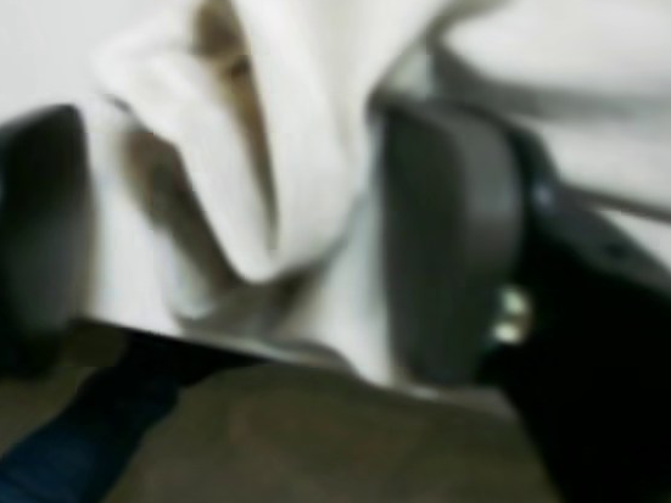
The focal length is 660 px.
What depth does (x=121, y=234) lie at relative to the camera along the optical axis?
117mm

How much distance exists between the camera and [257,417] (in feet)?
3.193

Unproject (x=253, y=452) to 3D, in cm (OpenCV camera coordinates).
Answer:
(-12.3, 29.1, 98.9)

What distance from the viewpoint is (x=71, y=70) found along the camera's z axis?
0.382 ft

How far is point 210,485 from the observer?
101.6cm

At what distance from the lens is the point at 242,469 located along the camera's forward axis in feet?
3.278

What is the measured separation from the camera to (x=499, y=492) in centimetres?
94.9

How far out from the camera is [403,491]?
970 mm

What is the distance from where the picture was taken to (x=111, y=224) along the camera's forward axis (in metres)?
0.117

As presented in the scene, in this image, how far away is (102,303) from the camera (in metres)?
0.125

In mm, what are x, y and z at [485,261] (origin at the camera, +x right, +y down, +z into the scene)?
(17, 1, 80)
